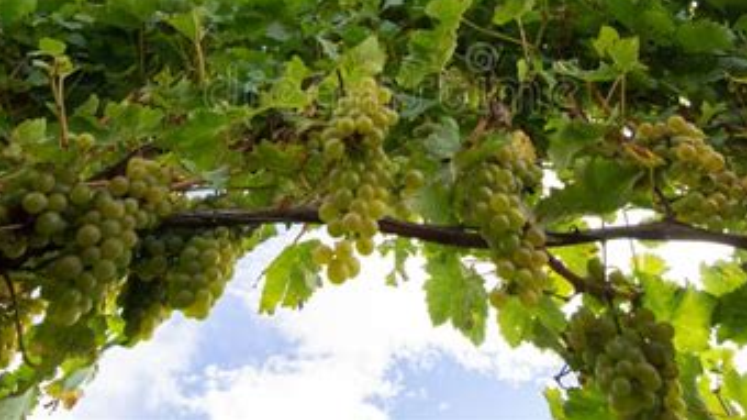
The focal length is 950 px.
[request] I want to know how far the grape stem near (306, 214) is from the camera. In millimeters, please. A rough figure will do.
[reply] Its depth is about 941 mm.
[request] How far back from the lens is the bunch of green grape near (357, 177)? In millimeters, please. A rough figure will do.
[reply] Roughly 901 mm.
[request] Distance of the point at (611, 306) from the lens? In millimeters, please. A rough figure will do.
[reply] About 918 mm.
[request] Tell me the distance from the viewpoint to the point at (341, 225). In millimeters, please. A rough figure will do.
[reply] 868 mm, roughly.
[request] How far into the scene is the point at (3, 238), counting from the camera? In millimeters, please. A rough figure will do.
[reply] Around 848 mm.
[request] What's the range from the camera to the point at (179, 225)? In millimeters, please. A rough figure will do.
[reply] About 948 mm from the camera.
